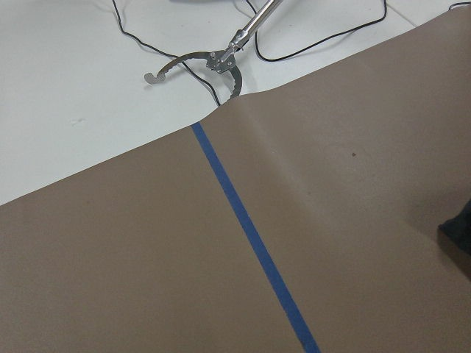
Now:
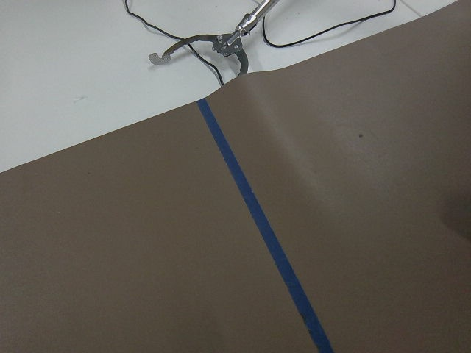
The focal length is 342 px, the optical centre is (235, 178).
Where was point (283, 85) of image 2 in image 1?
[276, 106]
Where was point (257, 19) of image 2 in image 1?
[249, 34]
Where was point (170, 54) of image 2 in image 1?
[165, 73]
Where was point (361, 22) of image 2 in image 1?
[353, 32]
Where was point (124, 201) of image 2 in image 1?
[123, 230]
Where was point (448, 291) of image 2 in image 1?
[445, 312]
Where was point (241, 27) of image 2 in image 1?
[233, 43]
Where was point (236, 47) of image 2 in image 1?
[229, 64]
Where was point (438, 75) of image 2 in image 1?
[429, 89]
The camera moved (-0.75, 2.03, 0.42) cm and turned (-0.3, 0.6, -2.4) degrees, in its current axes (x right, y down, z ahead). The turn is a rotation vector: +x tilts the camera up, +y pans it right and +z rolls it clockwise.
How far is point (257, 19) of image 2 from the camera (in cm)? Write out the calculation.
In image 1: (249, 34)
Lens distortion: small
Corrected for the turn = (249, 34) rotated by (0.3, -0.6, 2.4) degrees = (252, 33)
Disparity in y = 33 - 19 = 14 px
Pixels from centre = 33 - 178 = -145 px
Depth = (focal length · move down - pixels from centre · move ahead) / disparity = (342 · 2.03 - (-145) · 0.42) / 14 = (694.26 - (-60.9)) / 14 = 755.16 / 14 = 53.9 cm
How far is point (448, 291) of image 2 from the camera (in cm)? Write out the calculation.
In image 1: (445, 312)
Lens distortion: small
Corrected for the turn = (445, 312) rotated by (0.3, -0.6, 2.4) degrees = (434, 318)
Disparity in y = 318 - 291 = 27 px
Pixels from centre = 318 - 178 = 140 px
Depth = (focal length · move down - pixels from centre · move ahead) / disparity = (342 · 2.03 - 140 · 0.42) / 27 = (694.26 - 58.8) / 27 = 635.46 / 27 = 23.5 cm
